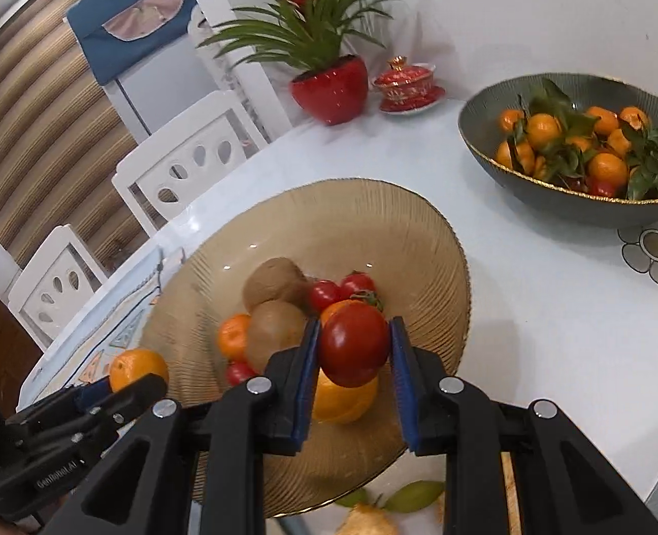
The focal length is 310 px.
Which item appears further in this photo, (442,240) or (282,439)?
(442,240)

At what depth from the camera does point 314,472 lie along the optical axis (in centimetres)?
16.2

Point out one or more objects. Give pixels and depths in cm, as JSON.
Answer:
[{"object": "white tabletop", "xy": [556, 320], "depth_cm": 18.0}, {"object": "smooth red tomato", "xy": [353, 343], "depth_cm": 10.5}]

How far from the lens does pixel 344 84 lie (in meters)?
0.494

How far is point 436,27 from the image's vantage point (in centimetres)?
38.0

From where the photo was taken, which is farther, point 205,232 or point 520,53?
point 205,232

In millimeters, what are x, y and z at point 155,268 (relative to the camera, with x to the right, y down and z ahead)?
(-291, 4, 468)

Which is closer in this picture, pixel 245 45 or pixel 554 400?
pixel 554 400

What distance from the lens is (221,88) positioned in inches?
30.04

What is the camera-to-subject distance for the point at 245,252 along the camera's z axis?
308 millimetres

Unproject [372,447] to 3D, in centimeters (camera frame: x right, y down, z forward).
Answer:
(2.3, 10.5, 15.9)

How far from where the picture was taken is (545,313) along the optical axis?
0.187 meters

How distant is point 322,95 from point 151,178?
0.448 m

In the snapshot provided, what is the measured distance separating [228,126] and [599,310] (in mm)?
780

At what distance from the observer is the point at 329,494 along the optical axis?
12.1 cm

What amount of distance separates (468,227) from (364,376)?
0.708ft

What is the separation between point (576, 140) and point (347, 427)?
0.319 meters

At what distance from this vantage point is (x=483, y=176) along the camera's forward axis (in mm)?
309
